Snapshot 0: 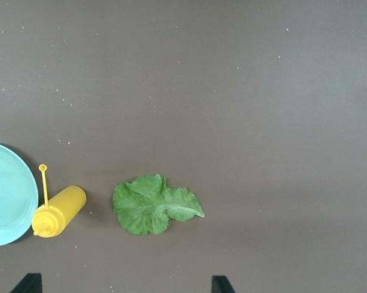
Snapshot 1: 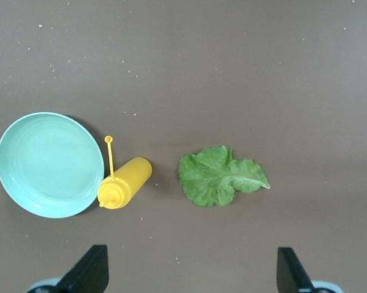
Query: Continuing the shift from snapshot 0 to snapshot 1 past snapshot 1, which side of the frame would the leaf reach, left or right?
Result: right
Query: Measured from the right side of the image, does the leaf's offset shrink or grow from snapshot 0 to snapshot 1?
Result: shrink
